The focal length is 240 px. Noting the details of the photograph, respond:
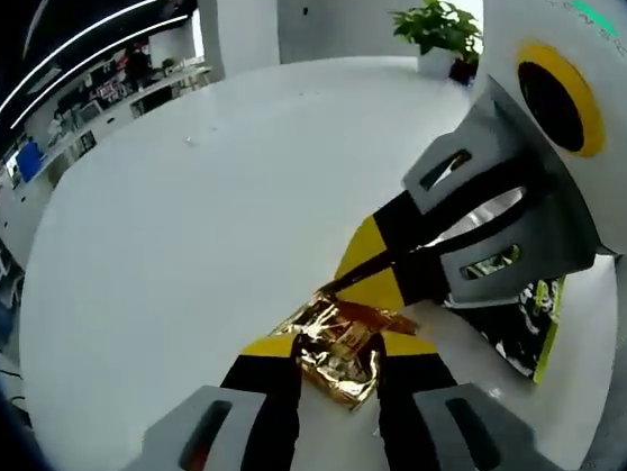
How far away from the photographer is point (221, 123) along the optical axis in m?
0.371

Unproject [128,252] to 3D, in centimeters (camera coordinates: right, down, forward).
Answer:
(-18.3, 1.7, 18.2)

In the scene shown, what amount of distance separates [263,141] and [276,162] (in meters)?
0.066

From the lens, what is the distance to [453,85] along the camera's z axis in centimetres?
58.4

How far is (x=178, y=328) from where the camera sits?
13.4 centimetres

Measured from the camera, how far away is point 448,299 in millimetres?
87

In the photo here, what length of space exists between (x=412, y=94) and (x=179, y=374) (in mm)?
611

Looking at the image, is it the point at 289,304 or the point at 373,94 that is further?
the point at 373,94

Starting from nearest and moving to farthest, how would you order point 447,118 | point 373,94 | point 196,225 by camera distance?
1. point 196,225
2. point 447,118
3. point 373,94

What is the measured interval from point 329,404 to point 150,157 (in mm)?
423

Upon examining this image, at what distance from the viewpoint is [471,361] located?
10.3cm

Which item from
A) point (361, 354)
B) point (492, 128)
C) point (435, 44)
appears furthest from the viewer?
point (435, 44)

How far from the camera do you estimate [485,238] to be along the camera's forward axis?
7.4 cm

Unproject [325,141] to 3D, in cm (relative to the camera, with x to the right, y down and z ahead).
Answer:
(1.4, -11.8, 28.1)

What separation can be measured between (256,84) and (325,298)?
0.668 metres

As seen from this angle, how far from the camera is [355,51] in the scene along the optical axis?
2088 millimetres

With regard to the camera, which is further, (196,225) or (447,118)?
(447,118)

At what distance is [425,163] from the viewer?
0.096m

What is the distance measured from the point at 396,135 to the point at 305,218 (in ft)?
0.639

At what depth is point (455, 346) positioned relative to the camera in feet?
0.366

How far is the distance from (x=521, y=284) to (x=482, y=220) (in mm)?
134

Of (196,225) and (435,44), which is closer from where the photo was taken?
(196,225)

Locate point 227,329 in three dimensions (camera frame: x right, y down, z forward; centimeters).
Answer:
(-5.4, 5.8, 13.3)
